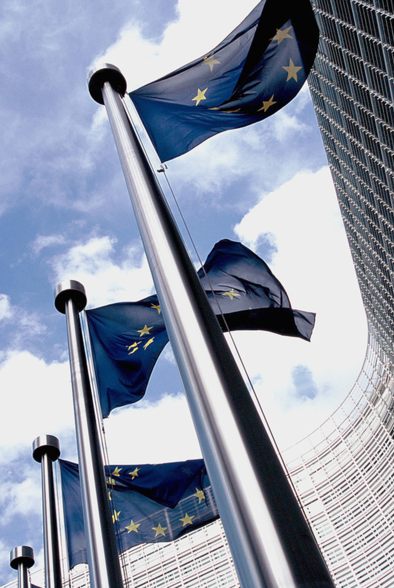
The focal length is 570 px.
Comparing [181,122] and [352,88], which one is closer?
[181,122]

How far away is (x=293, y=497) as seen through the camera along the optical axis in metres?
3.27

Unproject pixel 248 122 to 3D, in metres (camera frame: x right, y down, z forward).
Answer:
(0.79, -2.64, 8.73)

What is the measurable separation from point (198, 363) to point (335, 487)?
55708 millimetres

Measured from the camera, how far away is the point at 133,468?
13.0 metres

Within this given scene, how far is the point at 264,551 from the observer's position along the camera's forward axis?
302 cm

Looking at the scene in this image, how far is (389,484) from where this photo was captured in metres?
52.6

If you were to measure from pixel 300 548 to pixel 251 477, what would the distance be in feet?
1.51

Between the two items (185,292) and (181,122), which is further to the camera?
(181,122)

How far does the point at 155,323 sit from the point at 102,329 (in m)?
1.31

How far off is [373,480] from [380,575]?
8516 millimetres

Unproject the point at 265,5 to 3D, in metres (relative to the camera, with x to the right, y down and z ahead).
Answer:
(1.01, -4.23, 8.20)

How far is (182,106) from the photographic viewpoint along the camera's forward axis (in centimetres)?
872

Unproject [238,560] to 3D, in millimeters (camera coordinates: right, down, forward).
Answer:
(226, 1434, 3169)

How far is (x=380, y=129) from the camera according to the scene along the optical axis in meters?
33.0

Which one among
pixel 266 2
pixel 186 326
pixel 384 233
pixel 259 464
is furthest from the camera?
pixel 384 233

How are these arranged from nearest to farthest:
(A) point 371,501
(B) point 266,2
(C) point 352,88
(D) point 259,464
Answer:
(D) point 259,464
(B) point 266,2
(C) point 352,88
(A) point 371,501

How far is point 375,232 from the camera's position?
44.1 meters

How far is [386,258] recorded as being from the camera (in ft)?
142

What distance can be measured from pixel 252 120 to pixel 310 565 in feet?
23.1

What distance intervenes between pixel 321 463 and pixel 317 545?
57.7 m

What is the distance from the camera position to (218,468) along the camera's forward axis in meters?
3.48

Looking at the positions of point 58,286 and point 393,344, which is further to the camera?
point 393,344
